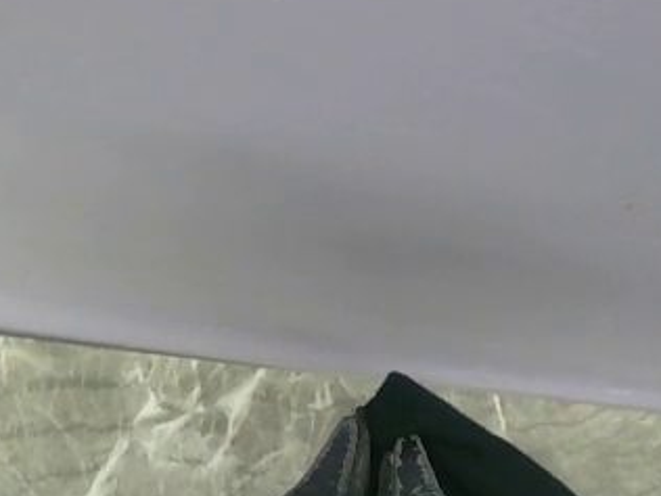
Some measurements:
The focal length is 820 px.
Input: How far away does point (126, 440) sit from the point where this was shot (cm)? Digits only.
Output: 23.0
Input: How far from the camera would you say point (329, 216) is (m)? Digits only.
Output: 0.204
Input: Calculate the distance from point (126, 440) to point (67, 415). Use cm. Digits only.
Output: 1.7
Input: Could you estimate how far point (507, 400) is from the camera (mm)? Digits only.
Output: 283
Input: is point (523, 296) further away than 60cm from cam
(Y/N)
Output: N.
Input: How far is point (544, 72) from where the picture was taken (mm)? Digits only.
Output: 162
